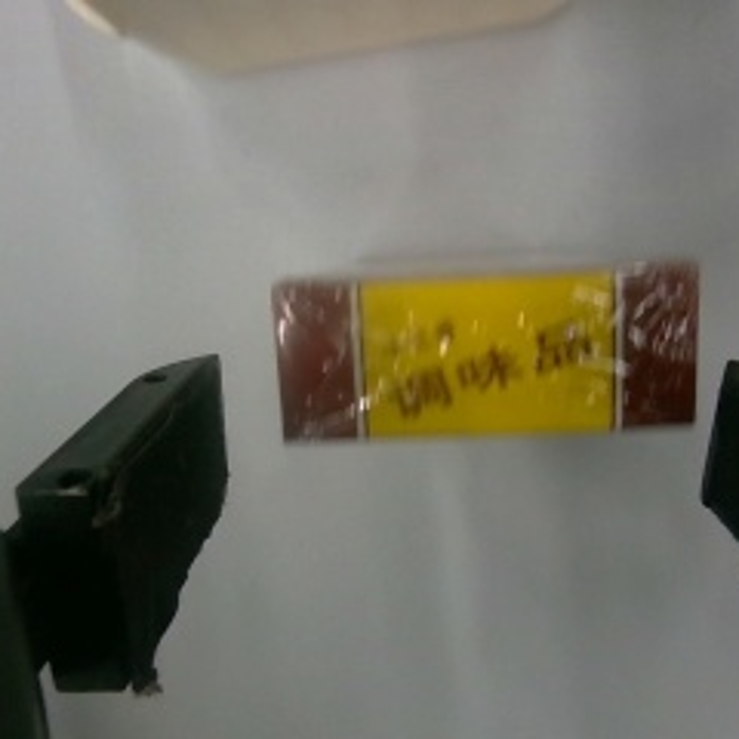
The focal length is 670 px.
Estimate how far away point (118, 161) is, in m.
0.209
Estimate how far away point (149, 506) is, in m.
0.075
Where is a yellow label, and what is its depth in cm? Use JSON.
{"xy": [488, 349], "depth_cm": 9.3}
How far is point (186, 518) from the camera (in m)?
0.085
